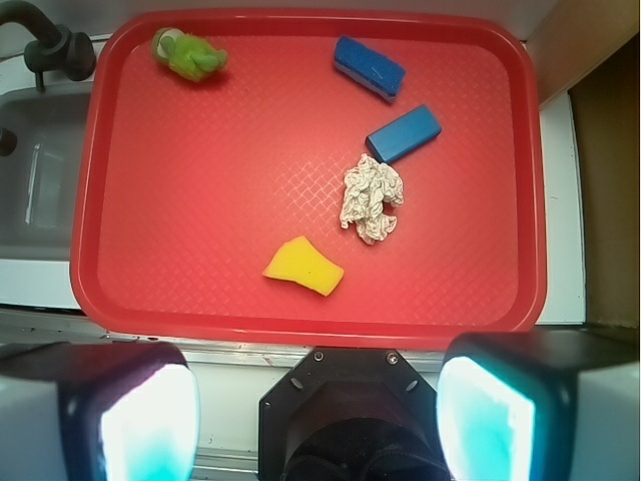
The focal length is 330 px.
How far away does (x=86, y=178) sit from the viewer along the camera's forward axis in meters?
0.289

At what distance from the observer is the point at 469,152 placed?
0.298 m

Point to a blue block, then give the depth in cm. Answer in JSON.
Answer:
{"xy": [403, 133], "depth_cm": 28.9}

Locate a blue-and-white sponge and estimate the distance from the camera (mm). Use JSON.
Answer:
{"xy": [370, 67], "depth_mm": 293}

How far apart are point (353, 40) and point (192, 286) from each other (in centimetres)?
26.7

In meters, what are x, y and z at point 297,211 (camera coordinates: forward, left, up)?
(0.296, 0.006, 0.030)

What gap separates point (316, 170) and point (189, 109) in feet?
0.440

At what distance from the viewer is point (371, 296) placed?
0.946ft

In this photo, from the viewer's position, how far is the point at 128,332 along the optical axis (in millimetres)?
282

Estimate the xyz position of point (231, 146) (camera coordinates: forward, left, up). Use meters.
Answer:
(0.302, 0.067, 0.091)

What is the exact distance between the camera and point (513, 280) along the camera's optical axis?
0.942 ft

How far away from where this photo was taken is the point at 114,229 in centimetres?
29.8

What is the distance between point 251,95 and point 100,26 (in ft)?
0.599

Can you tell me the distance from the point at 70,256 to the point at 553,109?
1.565 ft

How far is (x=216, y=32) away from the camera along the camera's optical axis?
0.311 metres

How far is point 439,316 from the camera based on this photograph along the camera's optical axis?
28.5cm

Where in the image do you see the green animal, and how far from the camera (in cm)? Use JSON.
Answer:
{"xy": [187, 55], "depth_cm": 28.2}

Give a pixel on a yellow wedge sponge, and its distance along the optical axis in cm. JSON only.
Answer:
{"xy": [302, 265], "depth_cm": 27.0}

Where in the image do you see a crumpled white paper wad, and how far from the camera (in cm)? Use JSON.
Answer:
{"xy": [371, 196], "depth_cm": 26.4}
